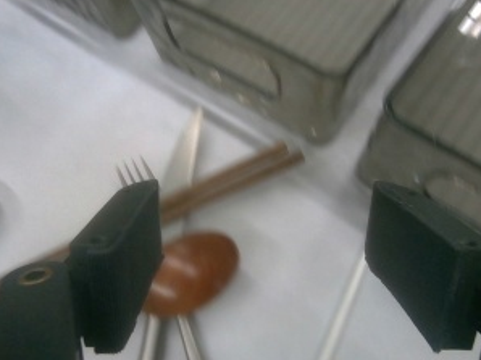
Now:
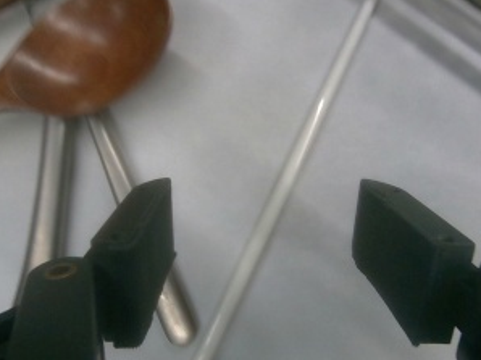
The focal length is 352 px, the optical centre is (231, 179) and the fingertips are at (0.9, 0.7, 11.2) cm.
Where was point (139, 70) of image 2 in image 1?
[216, 288]
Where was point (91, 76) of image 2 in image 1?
[182, 290]
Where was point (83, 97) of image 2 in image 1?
[175, 303]
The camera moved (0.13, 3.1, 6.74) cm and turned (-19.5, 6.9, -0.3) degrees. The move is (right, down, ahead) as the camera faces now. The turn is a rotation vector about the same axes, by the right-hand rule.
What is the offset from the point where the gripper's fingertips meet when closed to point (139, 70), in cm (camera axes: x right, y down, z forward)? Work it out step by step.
Same point in image 1: (216, 288)
Lens distortion: small
Without the rotation = (216, 288) rotated by (19.5, -6.9, 0.3) degrees = (174, 165)
Disparity in y = 165 - 70 = 95 px
Pixels from centre = 165 - 179 = -14 px
Depth = (focal length * move down - pixels from centre * move ahead) / disparity = (352 * 3.1 - (-14) * 6.74) / 95 = (1091.2 - (-94.36)) / 95 = 1185.56 / 95 = 12.5 cm
Right of the camera = (x - centre x) * depth / focal length = (139 - 231) * 12.5 / 352 = -3.3 cm
Down from the camera = (y - centre y) * depth / focal length = (70 - 179) * 12.5 / 352 = -3.9 cm
Offset = (right, down, depth) - fingertips = (-3.3, -3.9, 12.5) - (0.9, 0.7, 11.2) = (-4.2, -4.6, 1.3) cm
Between the fingers? no
